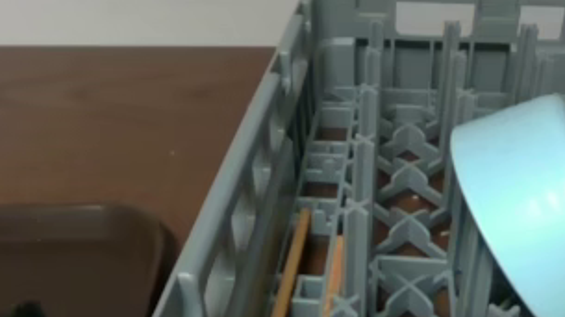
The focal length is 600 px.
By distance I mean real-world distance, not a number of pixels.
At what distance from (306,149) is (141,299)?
151 mm

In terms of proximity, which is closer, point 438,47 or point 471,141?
point 471,141

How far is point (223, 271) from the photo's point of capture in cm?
23.7

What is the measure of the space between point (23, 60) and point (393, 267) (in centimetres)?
45.4

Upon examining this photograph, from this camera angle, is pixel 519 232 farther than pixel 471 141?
No

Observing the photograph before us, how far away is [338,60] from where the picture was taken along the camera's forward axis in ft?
1.599

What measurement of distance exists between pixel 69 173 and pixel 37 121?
0.090 metres

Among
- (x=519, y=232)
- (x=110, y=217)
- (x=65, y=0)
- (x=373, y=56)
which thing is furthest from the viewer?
(x=65, y=0)

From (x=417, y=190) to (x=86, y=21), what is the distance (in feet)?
1.316

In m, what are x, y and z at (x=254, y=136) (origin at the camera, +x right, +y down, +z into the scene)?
(-0.012, -0.011, 0.286)

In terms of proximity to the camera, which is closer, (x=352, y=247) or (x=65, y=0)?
(x=352, y=247)

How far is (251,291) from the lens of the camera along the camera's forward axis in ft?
0.903

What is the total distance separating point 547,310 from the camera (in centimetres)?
21.9

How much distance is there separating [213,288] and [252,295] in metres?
0.054

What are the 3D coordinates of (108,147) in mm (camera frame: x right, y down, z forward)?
(-131, -9, 470)

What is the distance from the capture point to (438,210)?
1.182 ft

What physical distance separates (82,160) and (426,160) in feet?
0.822

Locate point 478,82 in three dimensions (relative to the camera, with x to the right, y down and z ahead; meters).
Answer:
(0.162, -0.063, 0.482)

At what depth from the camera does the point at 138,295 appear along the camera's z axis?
0.333 metres

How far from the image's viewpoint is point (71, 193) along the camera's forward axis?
424 mm

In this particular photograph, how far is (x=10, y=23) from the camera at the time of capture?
62.8 centimetres

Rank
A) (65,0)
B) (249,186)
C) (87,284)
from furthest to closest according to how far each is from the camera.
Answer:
1. (65,0)
2. (87,284)
3. (249,186)

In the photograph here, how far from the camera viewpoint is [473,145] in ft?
0.805
